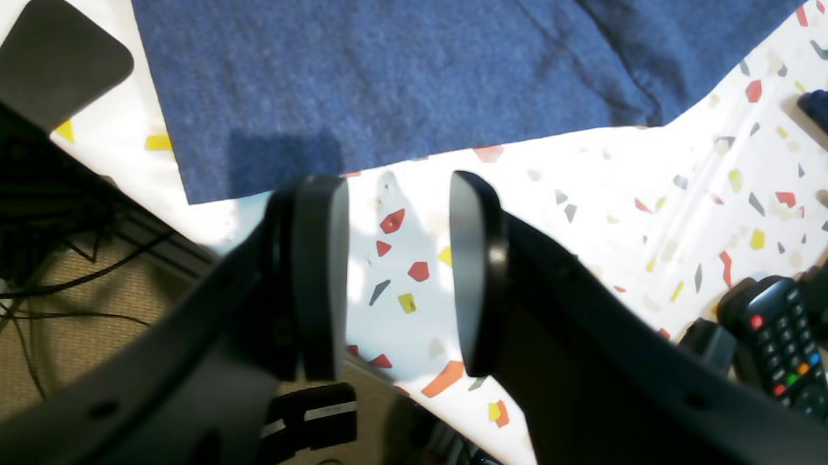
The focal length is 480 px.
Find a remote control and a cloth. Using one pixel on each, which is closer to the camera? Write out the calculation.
Remote control: at (761, 311), depth ≈ 25.6 cm
Cloth: at (375, 31), depth ≈ 19.7 cm
Compare the depths: 19.7 < 25.6
Answer: cloth
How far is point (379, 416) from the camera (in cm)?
103.0
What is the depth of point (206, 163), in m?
0.178
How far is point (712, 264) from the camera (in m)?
0.266
